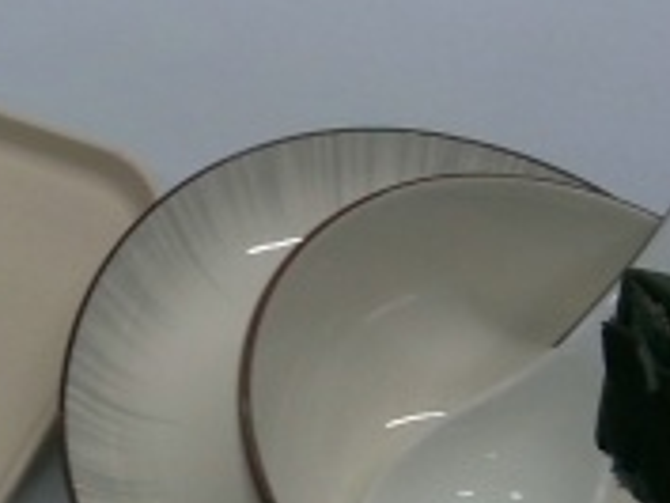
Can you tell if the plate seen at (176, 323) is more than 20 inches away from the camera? Nope.
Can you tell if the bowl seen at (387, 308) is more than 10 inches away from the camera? Nope.
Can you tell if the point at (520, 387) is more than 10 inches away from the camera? Nope.
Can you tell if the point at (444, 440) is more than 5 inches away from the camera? Yep.
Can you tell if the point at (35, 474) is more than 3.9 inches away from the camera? Yep.
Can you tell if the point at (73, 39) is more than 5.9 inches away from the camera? Yep.
